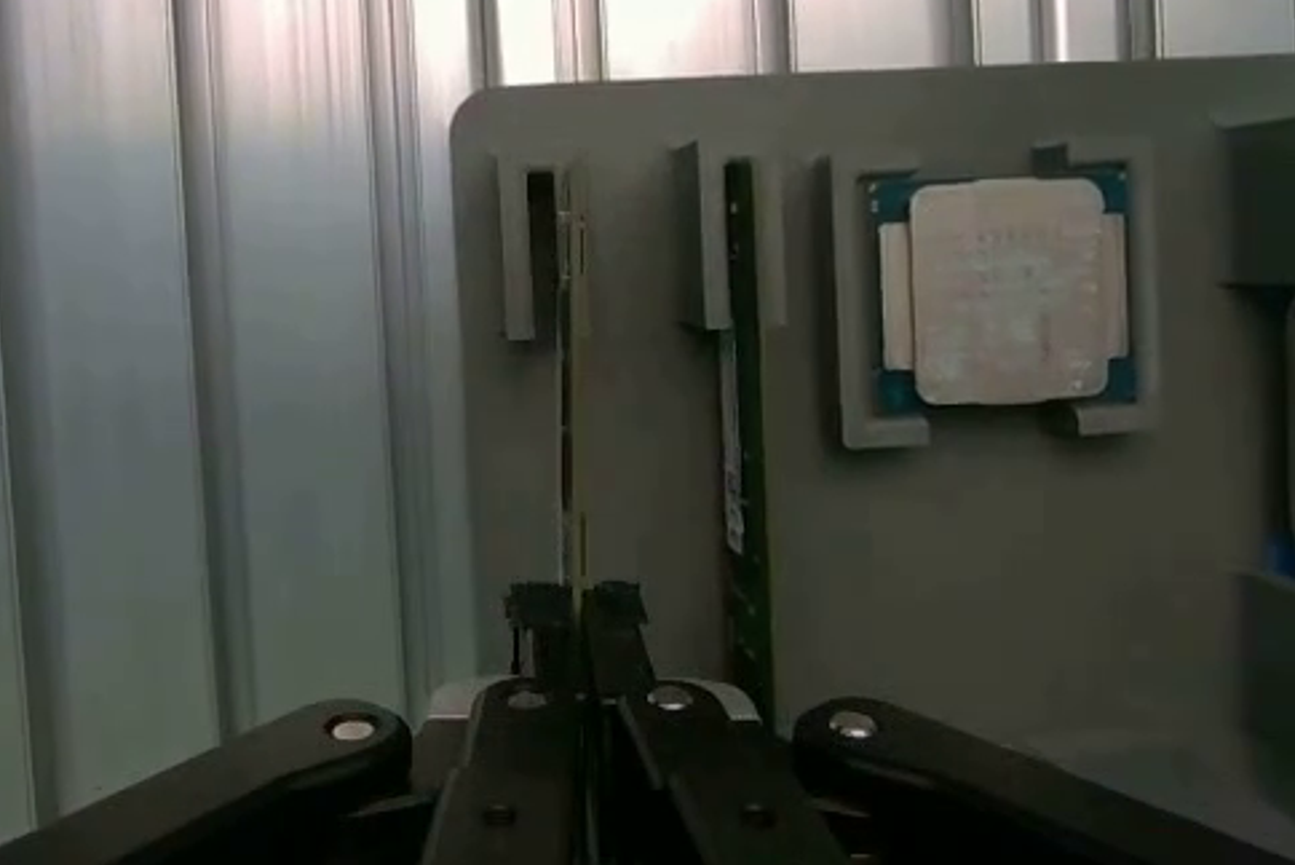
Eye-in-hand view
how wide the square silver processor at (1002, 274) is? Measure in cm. about 5 centimeters
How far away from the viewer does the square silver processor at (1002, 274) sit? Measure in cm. about 20 centimeters
